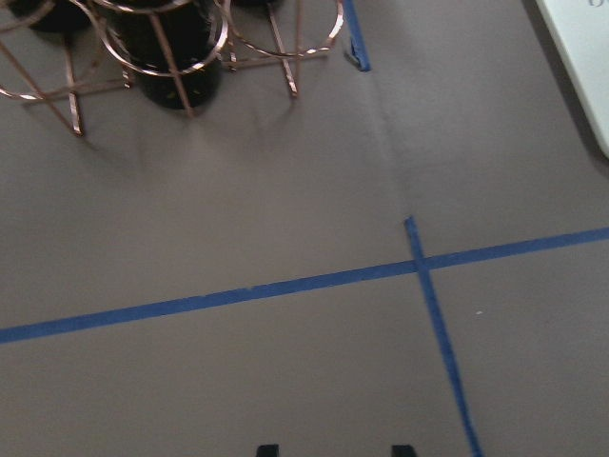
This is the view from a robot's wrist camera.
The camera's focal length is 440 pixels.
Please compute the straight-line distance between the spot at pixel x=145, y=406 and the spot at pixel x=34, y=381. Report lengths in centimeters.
~7.6 centimeters
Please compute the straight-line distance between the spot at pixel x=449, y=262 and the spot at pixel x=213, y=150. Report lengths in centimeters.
~20.7 centimeters
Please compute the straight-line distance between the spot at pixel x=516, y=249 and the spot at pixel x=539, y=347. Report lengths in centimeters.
~7.7 centimeters
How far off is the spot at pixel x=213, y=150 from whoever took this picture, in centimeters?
~35.6 centimeters
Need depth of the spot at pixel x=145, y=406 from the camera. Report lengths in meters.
~0.299 meters
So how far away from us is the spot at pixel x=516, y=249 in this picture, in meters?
~0.355 meters
